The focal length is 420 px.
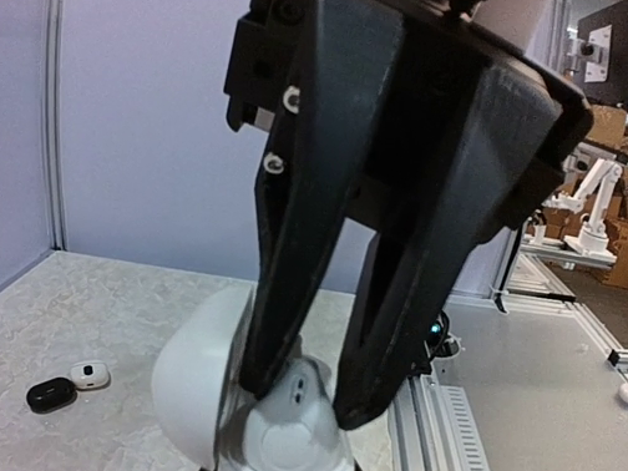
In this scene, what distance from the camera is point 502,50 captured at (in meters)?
0.098

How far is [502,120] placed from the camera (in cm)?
7.6

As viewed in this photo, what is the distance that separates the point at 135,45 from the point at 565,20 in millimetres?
868

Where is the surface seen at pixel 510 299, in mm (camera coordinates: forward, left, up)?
(906, -457, -143)

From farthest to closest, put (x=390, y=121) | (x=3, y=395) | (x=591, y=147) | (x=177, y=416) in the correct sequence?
(x=591, y=147) → (x=3, y=395) → (x=390, y=121) → (x=177, y=416)

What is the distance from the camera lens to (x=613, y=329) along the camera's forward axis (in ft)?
8.151

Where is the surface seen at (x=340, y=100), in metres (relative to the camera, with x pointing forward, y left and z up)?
(0.071, -0.005, 0.023)

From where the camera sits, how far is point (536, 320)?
82.1cm

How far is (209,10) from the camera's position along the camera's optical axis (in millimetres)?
722

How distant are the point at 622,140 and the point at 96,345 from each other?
4.324 meters

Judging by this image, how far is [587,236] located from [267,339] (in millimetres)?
1497

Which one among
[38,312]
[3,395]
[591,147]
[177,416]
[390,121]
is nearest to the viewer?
[177,416]

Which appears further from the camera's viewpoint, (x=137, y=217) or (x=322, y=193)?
(x=137, y=217)

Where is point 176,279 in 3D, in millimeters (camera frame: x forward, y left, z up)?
(800, 270, -86)

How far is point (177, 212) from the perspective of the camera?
86.2 centimetres

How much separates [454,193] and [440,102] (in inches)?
1.45

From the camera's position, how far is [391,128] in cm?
10.7

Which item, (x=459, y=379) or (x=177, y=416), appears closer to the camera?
(x=177, y=416)

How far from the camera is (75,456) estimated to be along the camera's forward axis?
37.5 centimetres

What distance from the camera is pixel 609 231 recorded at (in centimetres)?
328.0

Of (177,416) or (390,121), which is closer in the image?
(177,416)

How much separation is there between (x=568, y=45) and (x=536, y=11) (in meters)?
0.819
